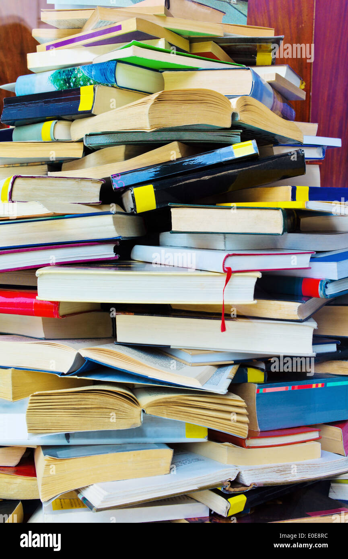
How much distance separates the camera from the open book seen at <130, 408>?
Answer: 671 millimeters
The open book seen at <130, 408> — real length?
Answer: 217 millimeters
Estimate the physical length of the closed book seen at <141, 273> from the picture.
Answer: 217 millimeters
